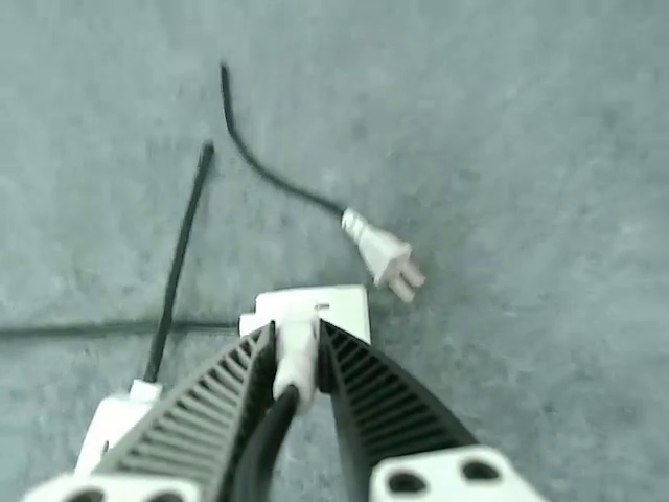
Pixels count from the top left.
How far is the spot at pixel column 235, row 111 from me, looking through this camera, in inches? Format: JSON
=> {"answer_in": 10.4}
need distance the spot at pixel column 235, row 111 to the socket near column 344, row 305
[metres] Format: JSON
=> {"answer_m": 0.132}
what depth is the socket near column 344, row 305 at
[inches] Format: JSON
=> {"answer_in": 8.1}
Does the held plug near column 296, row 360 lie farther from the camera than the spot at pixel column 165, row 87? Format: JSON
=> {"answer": false}
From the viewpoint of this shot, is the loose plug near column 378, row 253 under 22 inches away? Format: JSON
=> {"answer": true}
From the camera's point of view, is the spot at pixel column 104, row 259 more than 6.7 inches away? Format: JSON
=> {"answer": true}
